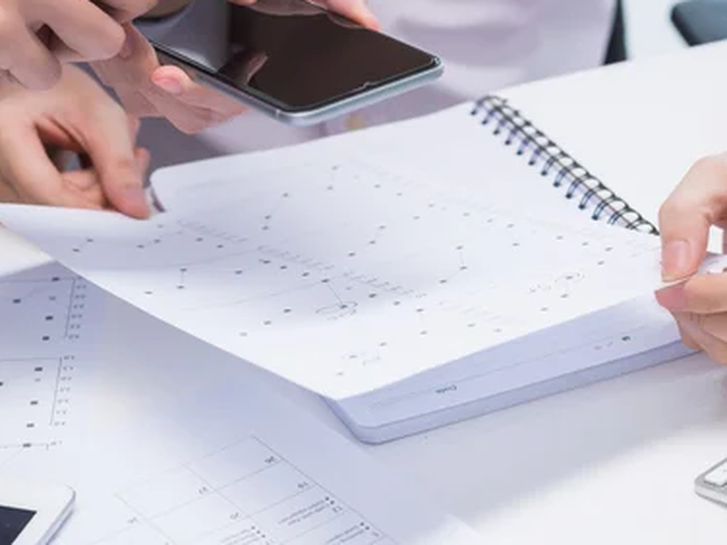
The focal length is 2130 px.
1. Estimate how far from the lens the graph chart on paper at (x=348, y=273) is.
859 millimeters
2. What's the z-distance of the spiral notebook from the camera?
960 millimeters
